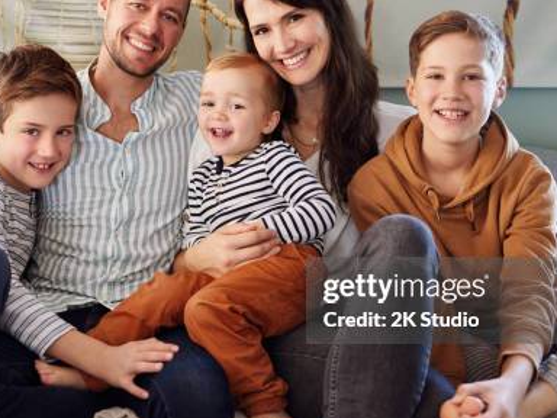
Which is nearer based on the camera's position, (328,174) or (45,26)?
(328,174)

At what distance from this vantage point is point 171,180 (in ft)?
5.45

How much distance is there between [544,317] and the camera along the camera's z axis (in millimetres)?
1406

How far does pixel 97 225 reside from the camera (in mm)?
1603

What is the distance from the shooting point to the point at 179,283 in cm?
149

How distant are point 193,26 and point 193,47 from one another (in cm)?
5

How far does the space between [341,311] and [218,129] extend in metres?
0.45

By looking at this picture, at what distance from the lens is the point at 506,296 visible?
56.2 inches

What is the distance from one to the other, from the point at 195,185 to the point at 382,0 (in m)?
0.88

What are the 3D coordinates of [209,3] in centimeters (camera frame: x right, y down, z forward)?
(-19, -56, 218)

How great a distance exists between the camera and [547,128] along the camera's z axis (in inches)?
90.6

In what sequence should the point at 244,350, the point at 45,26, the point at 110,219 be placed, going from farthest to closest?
the point at 45,26 > the point at 110,219 > the point at 244,350

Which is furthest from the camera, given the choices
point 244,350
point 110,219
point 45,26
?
point 45,26

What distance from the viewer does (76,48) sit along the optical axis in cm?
217

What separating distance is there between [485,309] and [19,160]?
0.92 m

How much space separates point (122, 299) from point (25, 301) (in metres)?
0.21

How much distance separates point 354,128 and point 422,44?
232 mm

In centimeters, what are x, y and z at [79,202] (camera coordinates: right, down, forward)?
(-40, -1, 160)

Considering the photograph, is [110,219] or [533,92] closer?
[110,219]

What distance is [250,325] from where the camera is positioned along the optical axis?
1.39m

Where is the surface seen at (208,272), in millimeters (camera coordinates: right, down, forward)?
(-133, 119, 1515)

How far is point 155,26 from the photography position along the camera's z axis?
1.62 meters
